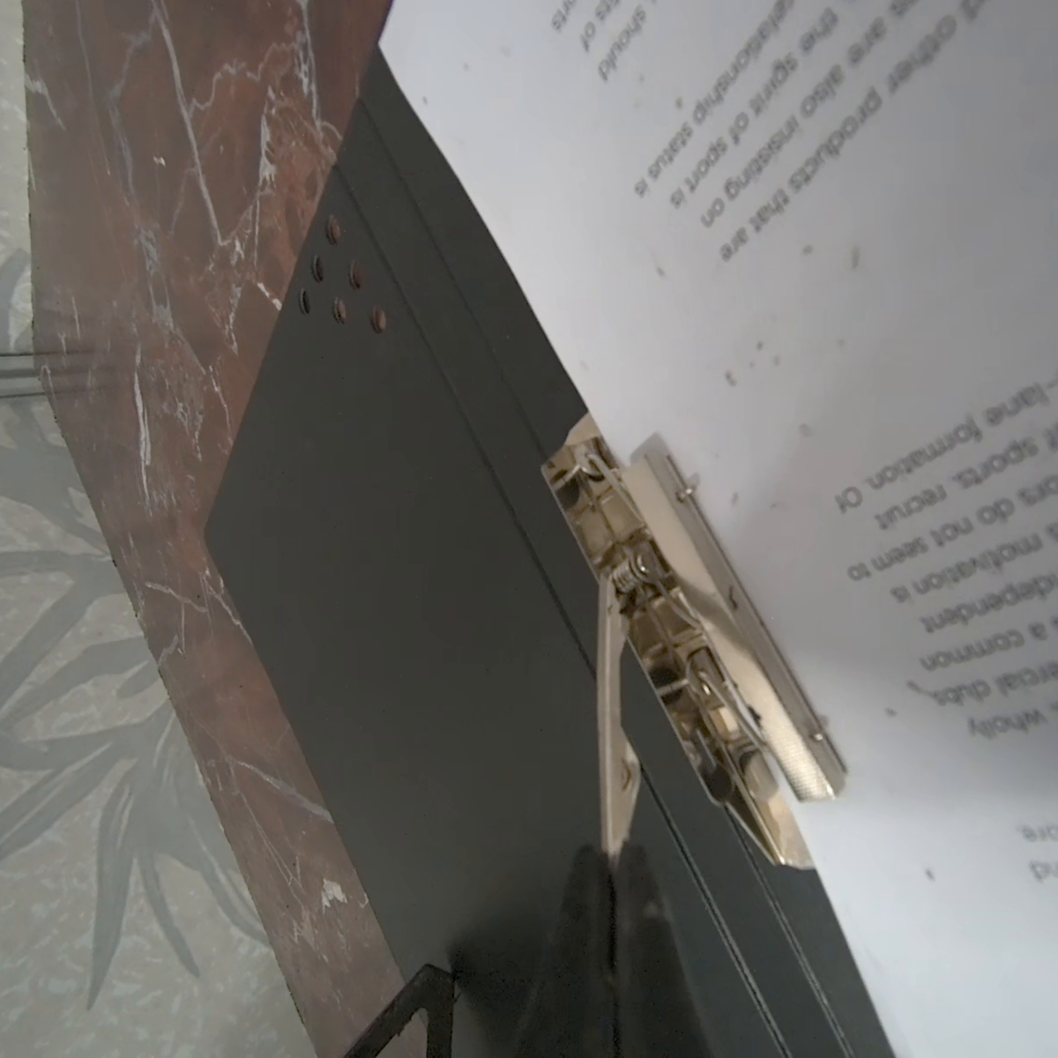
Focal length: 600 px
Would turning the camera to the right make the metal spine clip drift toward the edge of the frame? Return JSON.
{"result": "no"}

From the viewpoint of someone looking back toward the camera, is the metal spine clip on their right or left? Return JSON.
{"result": "left"}

